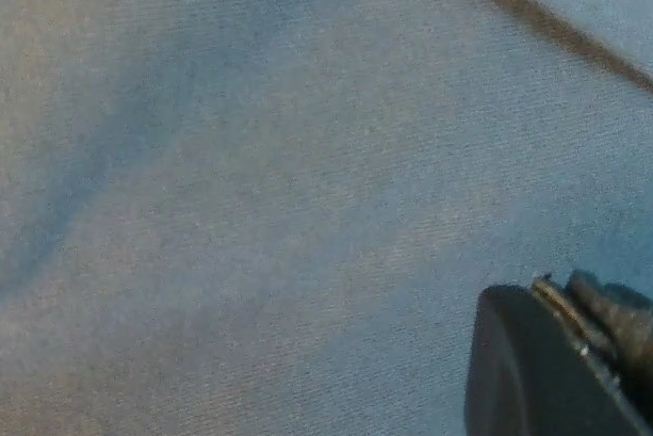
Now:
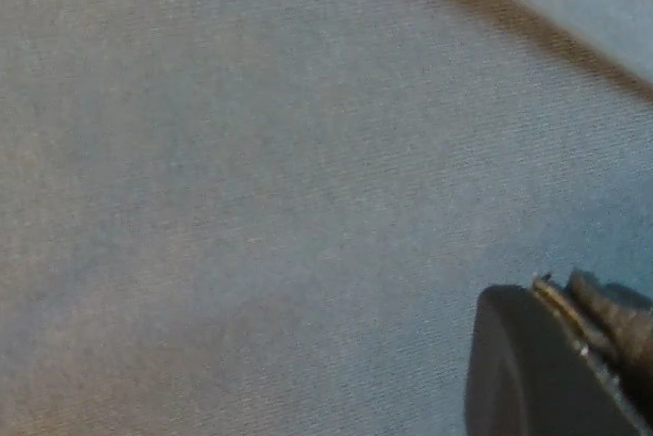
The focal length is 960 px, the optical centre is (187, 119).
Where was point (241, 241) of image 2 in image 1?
[197, 230]
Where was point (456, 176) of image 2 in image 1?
[414, 169]
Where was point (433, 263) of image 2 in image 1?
[390, 256]
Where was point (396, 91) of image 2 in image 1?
[355, 83]
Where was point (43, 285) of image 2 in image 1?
out of view
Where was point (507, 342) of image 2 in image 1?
on the gripper
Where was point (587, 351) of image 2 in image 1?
on the gripper
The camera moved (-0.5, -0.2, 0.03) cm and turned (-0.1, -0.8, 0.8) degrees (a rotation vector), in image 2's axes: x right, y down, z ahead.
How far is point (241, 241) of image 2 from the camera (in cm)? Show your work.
Same point in image 1: (197, 230)
Lens distortion: small
Without the rotation = (197, 230) rotated by (0.1, 0.8, -0.8) degrees = (212, 228)
Disparity in x = 212 - 241 = -29 px
Pixels from centre = 212 - 187 = 25 px
Depth = (focal length × move right - pixels from centre × move ahead) / disparity = (960 × (-0.5) - 25 × 0.03) / (-29) = (-480 - 0.75) / (-29) = -480.75 / (-29) = 16.6 cm
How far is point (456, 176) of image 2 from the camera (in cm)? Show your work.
Same point in image 1: (414, 169)
Lens distortion: small
Without the rotation = (414, 169) rotated by (0.1, 0.8, -0.8) degrees = (429, 164)
Disparity in x = 429 - 456 = -27 px
Pixels from centre = 429 - 187 = 242 px
Depth = (focal length × move right - pixels from centre × move ahead) / disparity = (960 × (-0.5) - 242 × 0.03) / (-27) = (-480 - 7.26) / (-27) = -487.26 / (-27) = 18.0 cm
